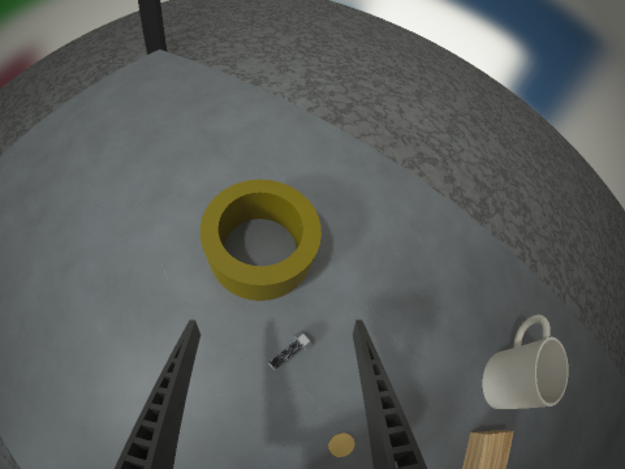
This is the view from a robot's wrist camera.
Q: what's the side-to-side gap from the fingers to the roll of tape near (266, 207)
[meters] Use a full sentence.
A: The off-center distance of the roll of tape near (266, 207) from the gripper centerline is 0.016 m left.
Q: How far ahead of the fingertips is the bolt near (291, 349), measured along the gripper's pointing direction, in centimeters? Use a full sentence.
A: The forward offset of the bolt near (291, 349) from the gripper's fingertips along the gripper's pointing direction is 4.4 cm.
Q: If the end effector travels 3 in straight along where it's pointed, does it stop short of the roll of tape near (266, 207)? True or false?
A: true
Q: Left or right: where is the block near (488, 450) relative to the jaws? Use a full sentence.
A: Relative to the end effector, the block near (488, 450) falls on the right.
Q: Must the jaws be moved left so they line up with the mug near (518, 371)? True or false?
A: false
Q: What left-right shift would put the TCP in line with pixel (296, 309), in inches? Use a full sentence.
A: With respect to the gripper tips, the lateral displacement of pixel (296, 309) is 0.6 in right.
